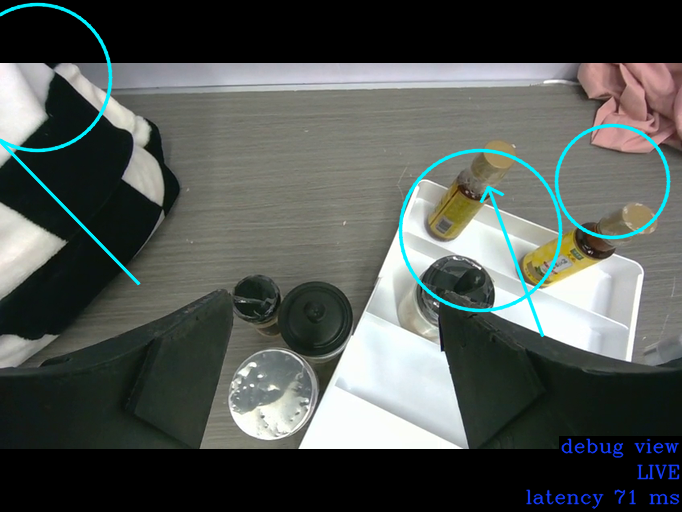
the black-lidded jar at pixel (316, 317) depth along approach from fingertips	6 cm
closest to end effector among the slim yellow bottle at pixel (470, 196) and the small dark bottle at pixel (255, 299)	the small dark bottle
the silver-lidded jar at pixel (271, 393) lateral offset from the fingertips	4 cm to the left
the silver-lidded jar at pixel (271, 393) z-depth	23 cm
